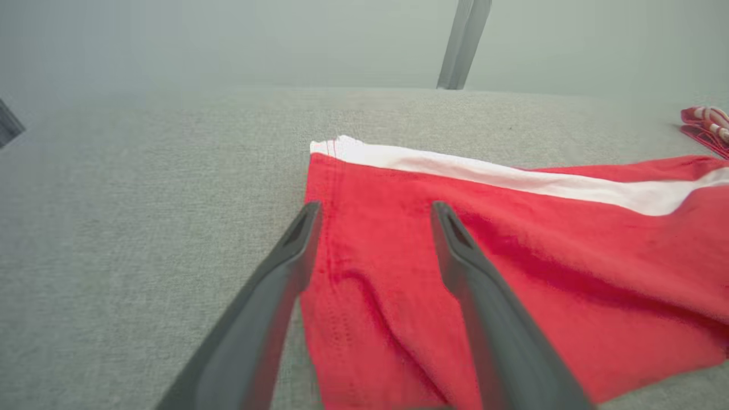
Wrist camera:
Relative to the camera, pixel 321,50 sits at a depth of 577 mm.
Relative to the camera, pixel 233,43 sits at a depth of 543 mm.
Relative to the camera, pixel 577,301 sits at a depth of 143 mm.
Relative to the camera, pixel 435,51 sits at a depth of 612 mm.
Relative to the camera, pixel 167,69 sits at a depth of 556 mm.
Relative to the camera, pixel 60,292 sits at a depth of 143 mm.
